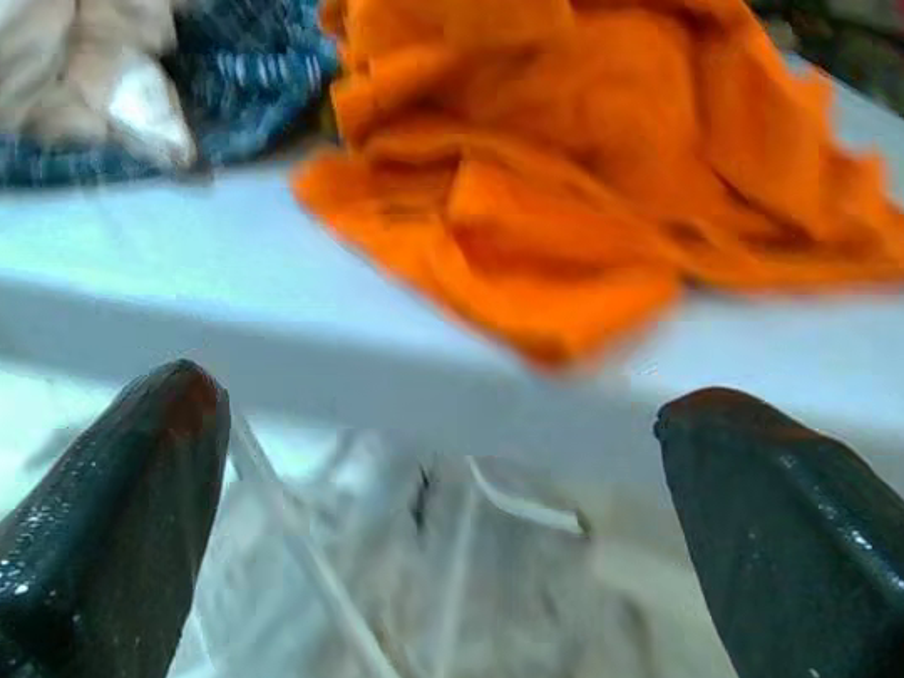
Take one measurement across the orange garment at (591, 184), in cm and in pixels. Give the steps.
True size ≈ 21.9 cm
Edge pixels: (293, 184), (884, 184)
Size in the image = 884 - 293 = 591 px
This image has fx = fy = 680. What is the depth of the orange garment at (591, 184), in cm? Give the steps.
Distance = focal length × true size / size in the image = 680 × 21.9 / 591 = 25.2 cm
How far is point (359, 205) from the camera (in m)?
0.243
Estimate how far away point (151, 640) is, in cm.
7.1
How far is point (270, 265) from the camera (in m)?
0.224
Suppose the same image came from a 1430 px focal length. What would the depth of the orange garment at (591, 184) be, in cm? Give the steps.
Distance = focal length × true size / size in the image = 1430 × 21.9 / 591 = 53.0 cm
